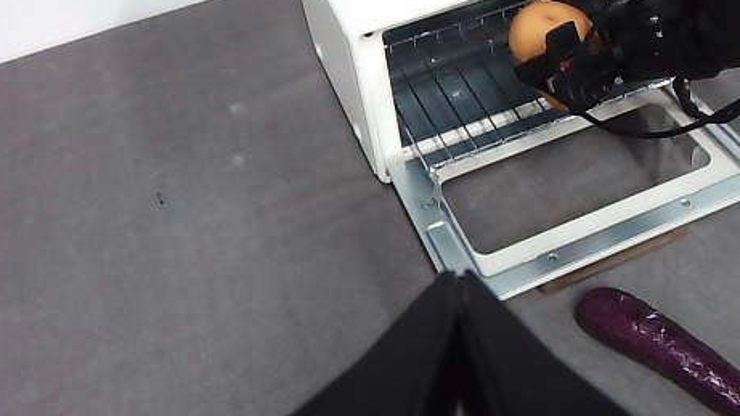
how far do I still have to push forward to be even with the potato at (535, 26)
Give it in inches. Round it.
Around 17 inches forward.
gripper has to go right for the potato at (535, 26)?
yes
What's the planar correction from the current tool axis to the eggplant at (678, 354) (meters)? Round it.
The gripper should go 0.16 meters right and 0.25 meters down.
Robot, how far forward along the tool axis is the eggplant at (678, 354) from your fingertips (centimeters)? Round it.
33 centimeters or so.
